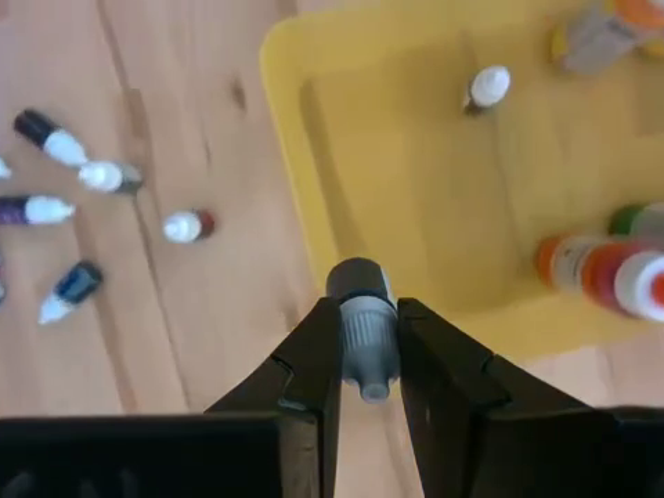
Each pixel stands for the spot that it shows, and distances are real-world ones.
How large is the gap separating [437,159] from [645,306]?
0.137m

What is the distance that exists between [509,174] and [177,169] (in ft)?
0.678

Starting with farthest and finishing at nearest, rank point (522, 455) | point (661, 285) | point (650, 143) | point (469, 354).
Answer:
1. point (650, 143)
2. point (661, 285)
3. point (469, 354)
4. point (522, 455)

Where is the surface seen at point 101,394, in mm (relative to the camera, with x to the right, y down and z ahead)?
(-155, 98, 301)

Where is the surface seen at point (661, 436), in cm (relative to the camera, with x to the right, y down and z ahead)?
(2.6, 1.5, 3.5)

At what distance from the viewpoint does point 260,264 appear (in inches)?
11.29

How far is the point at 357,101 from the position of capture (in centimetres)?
27.4

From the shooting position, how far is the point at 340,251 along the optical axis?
0.928ft

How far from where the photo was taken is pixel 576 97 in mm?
266

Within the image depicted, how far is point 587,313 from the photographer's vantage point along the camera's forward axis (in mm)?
277

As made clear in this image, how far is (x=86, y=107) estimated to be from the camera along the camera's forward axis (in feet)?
0.934

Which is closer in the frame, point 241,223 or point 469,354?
point 469,354

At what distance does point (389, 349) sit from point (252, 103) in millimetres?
223

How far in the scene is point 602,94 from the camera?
0.870 ft

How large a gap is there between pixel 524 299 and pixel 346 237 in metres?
0.118

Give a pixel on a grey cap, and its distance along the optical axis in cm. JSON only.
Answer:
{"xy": [361, 325], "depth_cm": 9.7}

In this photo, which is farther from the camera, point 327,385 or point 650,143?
point 650,143

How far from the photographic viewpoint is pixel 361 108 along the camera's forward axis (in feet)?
0.901
